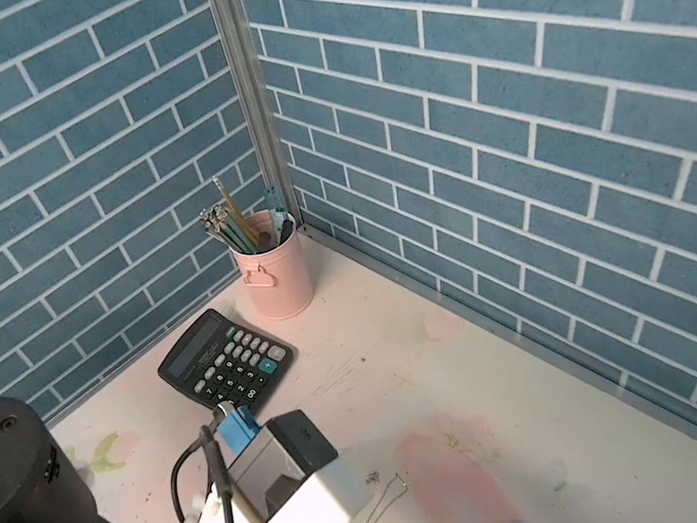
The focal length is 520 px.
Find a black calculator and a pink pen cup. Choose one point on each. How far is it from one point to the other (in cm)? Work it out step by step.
Black calculator: at (223, 362), depth ≈ 68.5 cm
Pink pen cup: at (275, 273), depth ≈ 68.4 cm
Difference across the image ≈ 12.9 cm
Depth difference = 68.5 - 68.4 = 0.1 cm
Total distance = sqrt(difference across the image^2 + depth difference^2) = sqrt(12.9^2 + 0.1^2) = 12.9 cm
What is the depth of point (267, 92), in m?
0.77
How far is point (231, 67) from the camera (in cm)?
75.0
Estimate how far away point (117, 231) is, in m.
0.74
